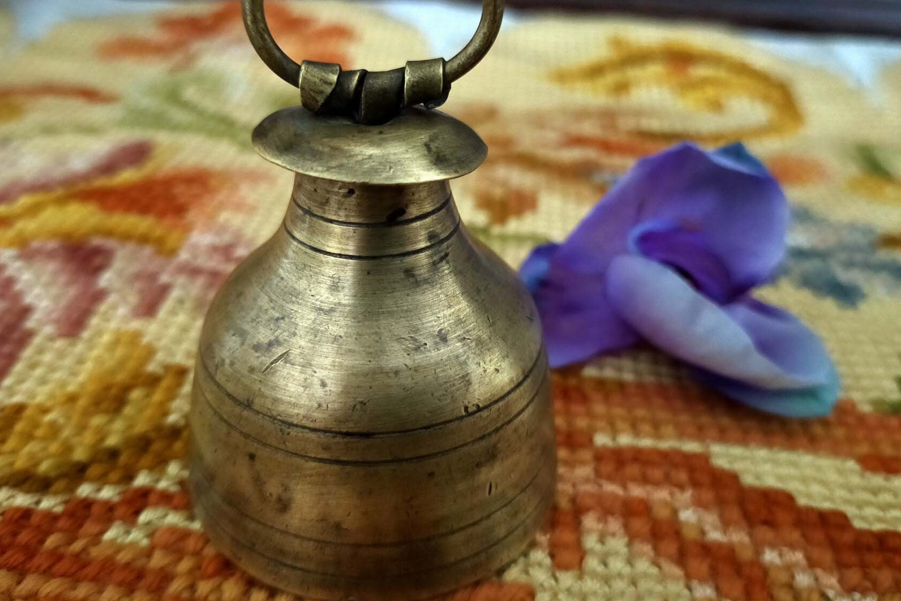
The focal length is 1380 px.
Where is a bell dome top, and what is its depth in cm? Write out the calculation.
Pixel: (369, 147)
Edges: (253, 140), (487, 151)
Apparent size = √((487 - 253)² + (151 - 140)²) = 234 px
Physical size ≈ 2.7 cm
Depth = focal length × physical size / apparent size = 1380 × 2.7 / 234 = 15.9 cm
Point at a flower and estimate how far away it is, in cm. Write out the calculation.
Pixel: (685, 280)
Edges: (582, 220), (837, 379)
Apparent size = √((837 - 582)² + (379 - 220)²) = 301 px
Physical size ≈ 4.7 cm
Depth = focal length × physical size / apparent size = 1380 × 4.7 / 301 = 21.5 cm
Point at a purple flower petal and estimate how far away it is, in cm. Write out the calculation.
Pixel: (718, 332)
Edges: (604, 278), (834, 385)
Apparent size = √((834 - 604)² + (385 - 278)²) = 254 px
Physical size ≈ 3.9 cm
Depth = focal length × physical size / apparent size = 1380 × 3.9 / 254 = 21.2 cm
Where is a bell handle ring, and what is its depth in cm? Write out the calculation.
Pixel: (361, 81)
Edges: (247, 28), (502, 8)
Apparent size = √((502 - 247)² + (28 - 8)²) = 256 px
Physical size ≈ 3.0 cm
Depth = focal length × physical size / apparent size = 1380 × 3.0 / 256 = 16.2 cm
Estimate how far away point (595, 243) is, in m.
0.226
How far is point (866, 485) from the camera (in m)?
0.198
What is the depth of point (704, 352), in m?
0.208
